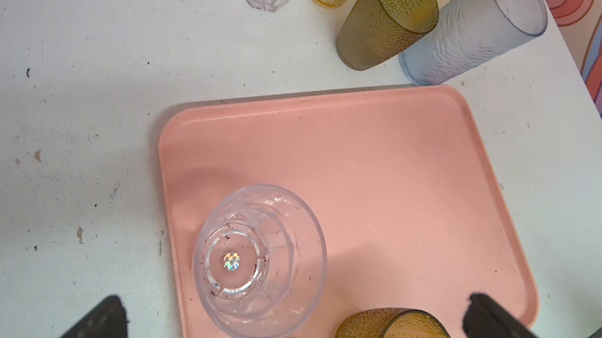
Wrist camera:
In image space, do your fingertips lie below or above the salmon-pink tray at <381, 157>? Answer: below
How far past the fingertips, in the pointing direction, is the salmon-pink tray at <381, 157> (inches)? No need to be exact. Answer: 10 inches
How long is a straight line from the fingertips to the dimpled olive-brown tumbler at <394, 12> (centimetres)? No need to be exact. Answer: 32 centimetres
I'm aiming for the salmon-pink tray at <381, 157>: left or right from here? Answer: right
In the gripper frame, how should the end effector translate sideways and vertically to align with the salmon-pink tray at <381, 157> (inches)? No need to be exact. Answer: right: 4 inches and down: 5 inches
